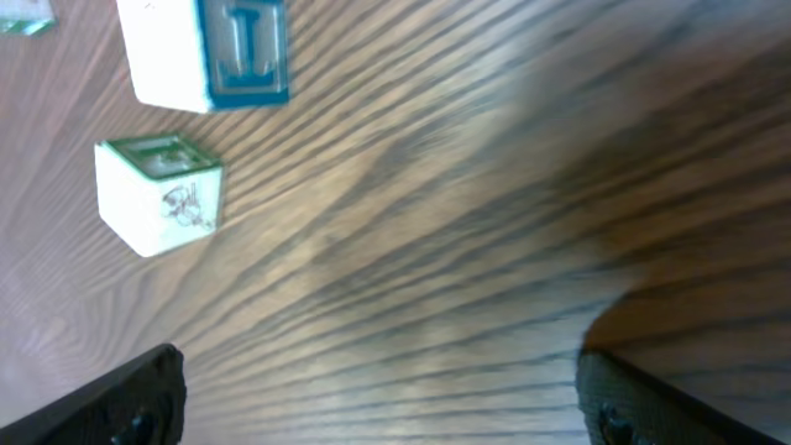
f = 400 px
- Are my finger tips less than 1 inch off from the stray cube at x=211, y=50? Return a boolean.
= false
